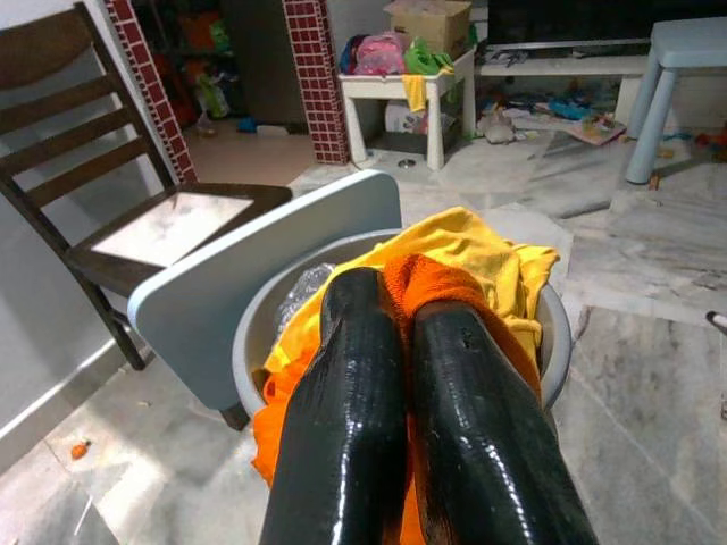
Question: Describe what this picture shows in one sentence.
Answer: Two shiny black gripper fingers reach into a round grey tub of yellow and orange cloth on a marble-look floor, with a wooden chair, a small table and scattered clutter around the room.

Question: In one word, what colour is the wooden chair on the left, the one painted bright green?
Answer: Brown

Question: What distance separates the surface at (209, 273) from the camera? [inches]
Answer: 19.6

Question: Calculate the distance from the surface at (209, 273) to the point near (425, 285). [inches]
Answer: 17.7

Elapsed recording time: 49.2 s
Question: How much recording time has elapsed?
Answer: 49.2 seconds

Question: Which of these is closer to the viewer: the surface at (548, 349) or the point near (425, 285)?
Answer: point near (425, 285)

